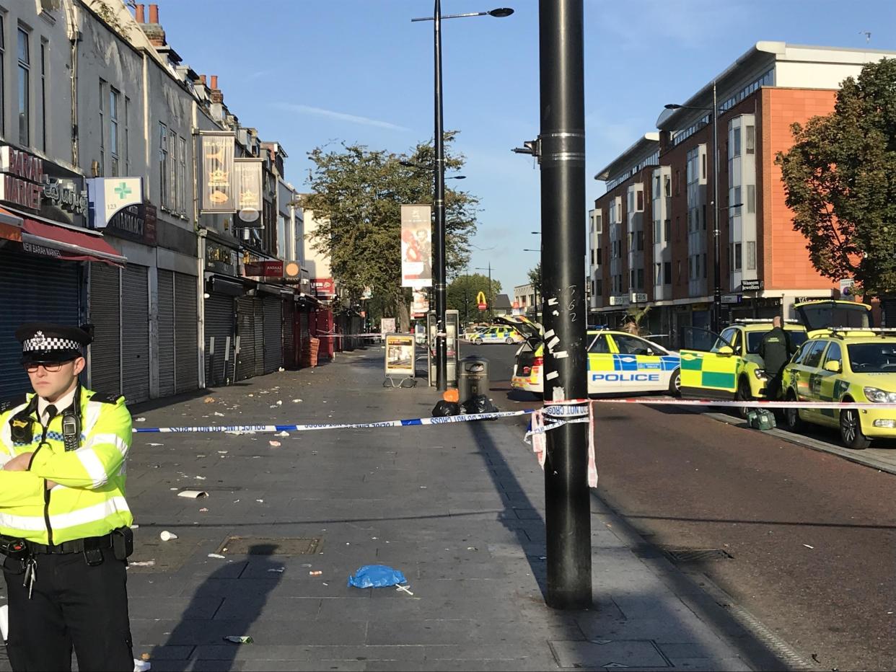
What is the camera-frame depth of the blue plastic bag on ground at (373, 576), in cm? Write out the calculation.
Edge pixels: (348, 580), (406, 578)
True size across the line of sight ≈ 37.9 cm
Size in the image = √((406 - 348)² + (580 - 578)²) = 58 px
Focal length ≈ 960 px
Depth = focal length × true size / size in the image = 960 × 37.9 / 58 = 627.3 cm
